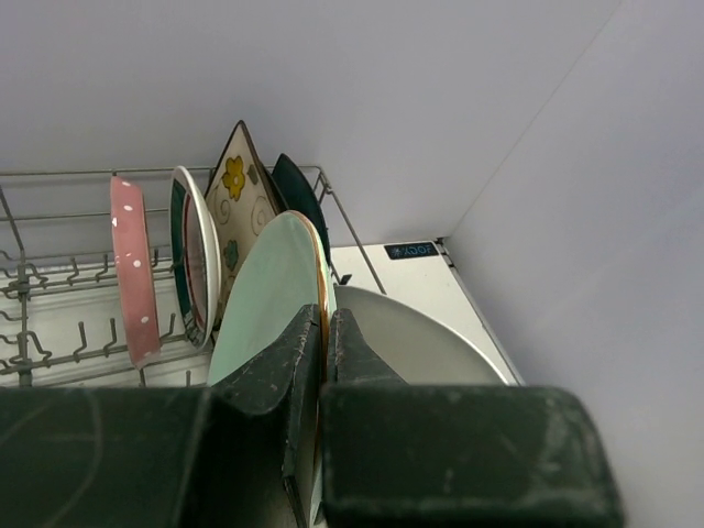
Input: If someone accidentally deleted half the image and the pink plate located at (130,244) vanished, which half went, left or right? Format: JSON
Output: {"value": "left"}
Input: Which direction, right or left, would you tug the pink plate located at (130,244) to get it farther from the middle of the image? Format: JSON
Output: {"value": "left"}
